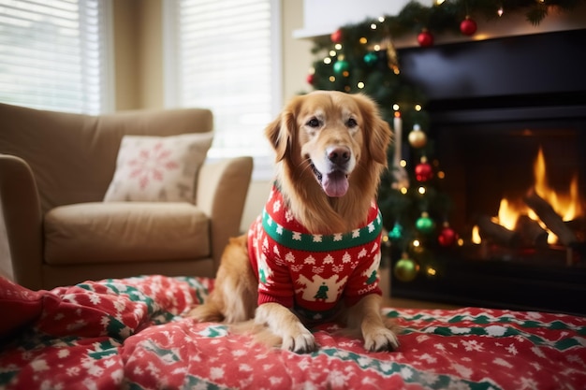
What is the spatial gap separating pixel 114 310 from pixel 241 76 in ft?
9.91

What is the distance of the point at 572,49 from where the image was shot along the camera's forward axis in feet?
7.63

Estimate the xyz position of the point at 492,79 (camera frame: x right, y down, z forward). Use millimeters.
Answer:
(1081, -623, 2533)

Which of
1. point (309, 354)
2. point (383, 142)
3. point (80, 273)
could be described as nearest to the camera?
point (309, 354)

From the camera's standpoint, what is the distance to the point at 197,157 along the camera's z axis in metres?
3.03

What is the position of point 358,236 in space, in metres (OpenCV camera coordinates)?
(0.22, 0.14, 1.61)

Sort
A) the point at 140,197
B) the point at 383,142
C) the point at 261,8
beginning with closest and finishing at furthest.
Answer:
the point at 383,142 → the point at 140,197 → the point at 261,8

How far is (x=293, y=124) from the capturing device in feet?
5.64

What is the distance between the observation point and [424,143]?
8.64 feet

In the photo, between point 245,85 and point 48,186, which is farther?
point 245,85

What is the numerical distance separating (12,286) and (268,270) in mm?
790

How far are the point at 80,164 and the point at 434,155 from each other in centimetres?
232

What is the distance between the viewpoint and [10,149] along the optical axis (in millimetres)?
2857

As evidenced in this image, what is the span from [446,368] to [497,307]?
1413mm

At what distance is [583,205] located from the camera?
2436 millimetres

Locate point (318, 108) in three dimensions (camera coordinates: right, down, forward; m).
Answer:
(0.09, -0.30, 1.64)

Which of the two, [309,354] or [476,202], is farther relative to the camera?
[476,202]

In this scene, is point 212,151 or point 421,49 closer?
point 421,49

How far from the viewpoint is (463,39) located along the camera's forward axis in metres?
2.58

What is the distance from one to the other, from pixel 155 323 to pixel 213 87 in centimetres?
300

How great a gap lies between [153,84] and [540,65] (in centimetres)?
362

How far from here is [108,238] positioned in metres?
2.42

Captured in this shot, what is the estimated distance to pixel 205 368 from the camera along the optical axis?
1.36 metres
